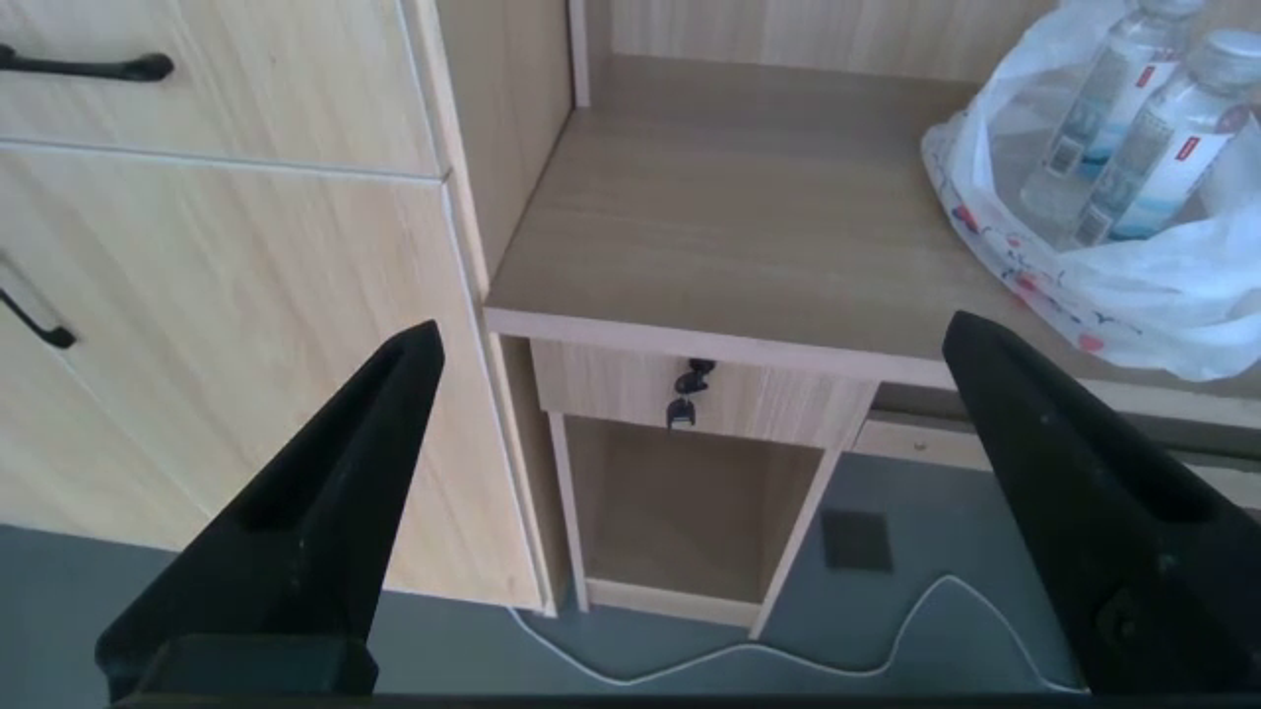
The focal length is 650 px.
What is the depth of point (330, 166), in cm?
42.7
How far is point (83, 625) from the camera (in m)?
1.02
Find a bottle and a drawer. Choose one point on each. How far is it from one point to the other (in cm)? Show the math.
Bottle: at (1193, 117), depth ≈ 41.0 cm
Drawer: at (290, 89), depth ≈ 39.0 cm
Gap across the image ≈ 56.8 cm
Depth gap = 41.0 - 39.0 = 2.0 cm
Straight-line distance = sqrt(gap across the image^2 + depth gap^2) = sqrt(56.8^2 + 2.0^2) = 56.8 cm
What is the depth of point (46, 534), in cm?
110.9
